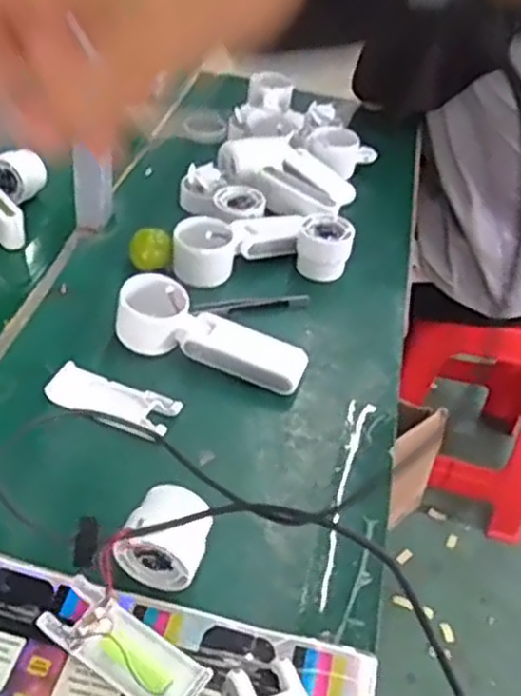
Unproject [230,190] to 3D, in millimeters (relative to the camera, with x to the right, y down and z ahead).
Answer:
(-32, -166, 817)

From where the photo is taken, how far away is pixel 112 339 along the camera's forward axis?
664mm

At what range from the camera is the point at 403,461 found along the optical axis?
45.94 inches

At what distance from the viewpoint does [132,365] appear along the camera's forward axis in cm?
64.7

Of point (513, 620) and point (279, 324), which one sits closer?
point (279, 324)

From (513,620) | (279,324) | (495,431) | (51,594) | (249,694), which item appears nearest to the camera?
(249,694)

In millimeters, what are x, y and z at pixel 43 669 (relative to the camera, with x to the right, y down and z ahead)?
(-130, 193, 443)

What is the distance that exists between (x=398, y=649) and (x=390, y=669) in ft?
0.119

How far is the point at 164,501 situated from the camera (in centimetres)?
49.0

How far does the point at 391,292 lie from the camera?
0.769 meters

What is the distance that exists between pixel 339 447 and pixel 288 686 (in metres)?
0.203

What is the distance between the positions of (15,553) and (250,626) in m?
0.163

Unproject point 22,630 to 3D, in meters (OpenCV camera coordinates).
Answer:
(-0.149, 0.176, 0.462)

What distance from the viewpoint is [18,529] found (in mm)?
503

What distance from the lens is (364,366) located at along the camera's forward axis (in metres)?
0.681

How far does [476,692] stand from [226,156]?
3.029ft

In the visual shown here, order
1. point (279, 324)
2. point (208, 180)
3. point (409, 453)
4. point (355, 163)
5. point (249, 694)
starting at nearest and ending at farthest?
point (249, 694) → point (279, 324) → point (208, 180) → point (355, 163) → point (409, 453)

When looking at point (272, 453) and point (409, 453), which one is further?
point (409, 453)

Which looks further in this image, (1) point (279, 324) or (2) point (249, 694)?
(1) point (279, 324)

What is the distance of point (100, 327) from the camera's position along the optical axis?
0.673 metres

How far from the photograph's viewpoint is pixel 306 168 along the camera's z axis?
91.7cm

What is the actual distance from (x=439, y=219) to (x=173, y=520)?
0.820 m

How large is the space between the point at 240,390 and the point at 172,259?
173 mm
